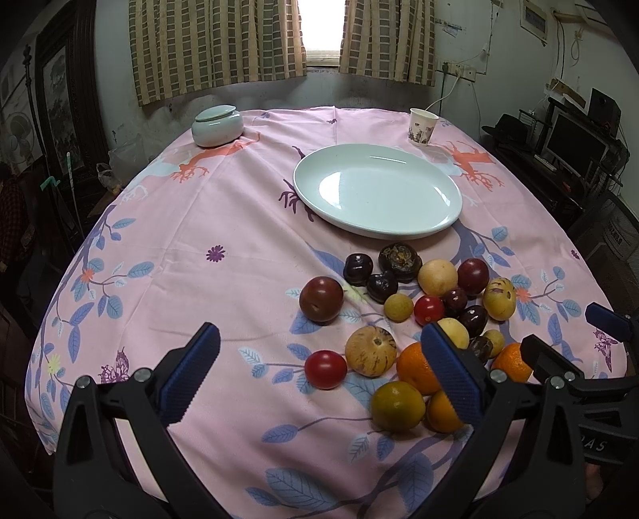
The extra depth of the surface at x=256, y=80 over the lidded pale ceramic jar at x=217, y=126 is 34.9 cm.
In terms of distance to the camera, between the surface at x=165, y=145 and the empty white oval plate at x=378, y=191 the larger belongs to the surface at x=165, y=145.
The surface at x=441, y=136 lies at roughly 56.7 cm from the camera.
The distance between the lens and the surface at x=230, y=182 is 39.6 cm.
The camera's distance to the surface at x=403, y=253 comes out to 25.3 cm.
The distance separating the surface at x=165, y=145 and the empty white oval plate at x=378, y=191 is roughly 137.4 cm.
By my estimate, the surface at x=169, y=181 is 41.6 cm from the camera.
